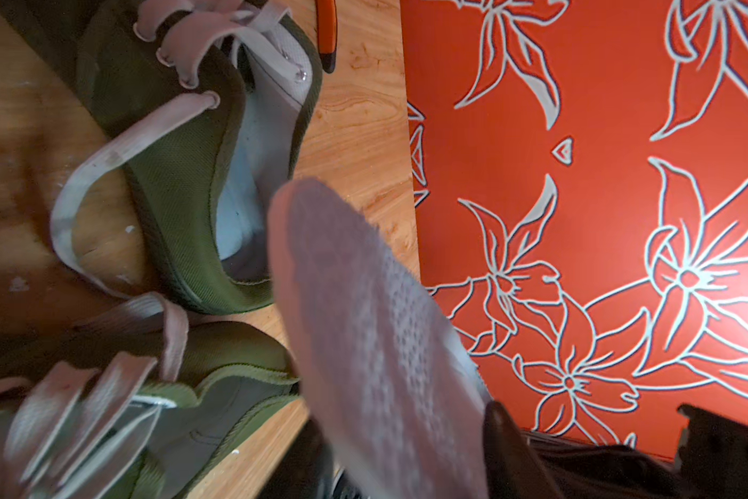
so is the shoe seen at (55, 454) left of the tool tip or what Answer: yes
